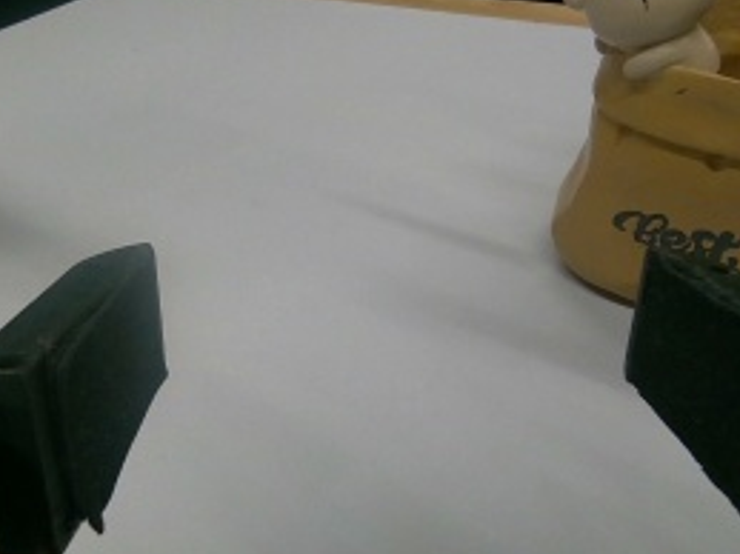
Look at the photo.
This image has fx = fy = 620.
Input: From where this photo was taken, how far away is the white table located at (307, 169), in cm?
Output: Estimated at 28.0cm.
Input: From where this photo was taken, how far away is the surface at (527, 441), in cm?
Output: Estimated at 16.6cm.
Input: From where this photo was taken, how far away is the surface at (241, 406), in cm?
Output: Estimated at 18.2cm.
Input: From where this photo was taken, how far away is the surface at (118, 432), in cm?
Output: Estimated at 7.5cm.
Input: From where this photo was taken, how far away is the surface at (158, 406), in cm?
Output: Estimated at 18.4cm.
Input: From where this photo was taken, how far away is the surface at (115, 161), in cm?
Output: Estimated at 30.3cm.
